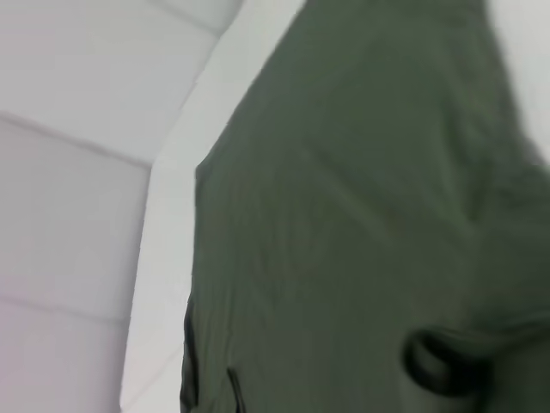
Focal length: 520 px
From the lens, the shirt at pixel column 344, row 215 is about 427 mm away.
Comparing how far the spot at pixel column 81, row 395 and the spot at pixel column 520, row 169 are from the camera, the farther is the spot at pixel column 81, row 395.
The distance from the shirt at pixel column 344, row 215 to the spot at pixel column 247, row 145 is 299 mm.
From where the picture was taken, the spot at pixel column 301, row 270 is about 465 mm away.
